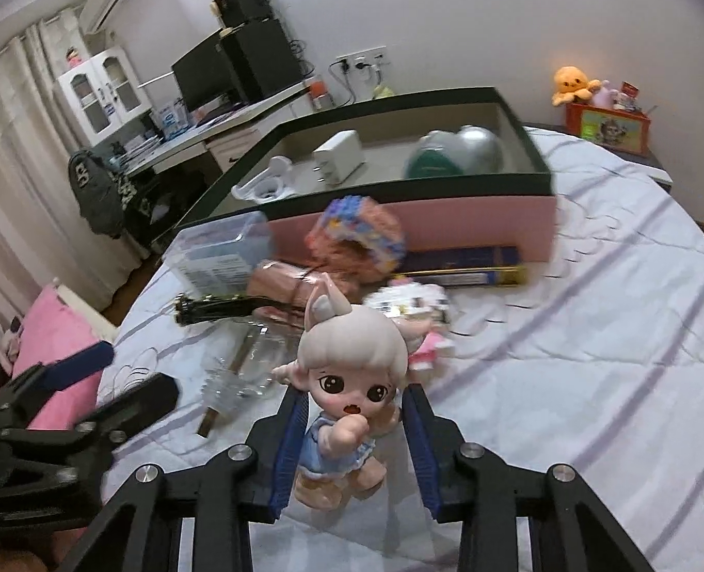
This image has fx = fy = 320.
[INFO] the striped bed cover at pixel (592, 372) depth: 114 millimeters.
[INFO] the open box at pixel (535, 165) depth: 167 millimeters.
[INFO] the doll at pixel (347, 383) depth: 99 millimeters.
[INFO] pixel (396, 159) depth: 317 millimeters.
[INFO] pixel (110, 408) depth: 90 millimeters.
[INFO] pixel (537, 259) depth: 172 millimeters.
